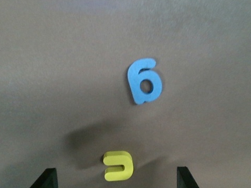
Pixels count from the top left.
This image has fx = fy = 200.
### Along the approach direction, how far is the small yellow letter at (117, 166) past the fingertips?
11 mm

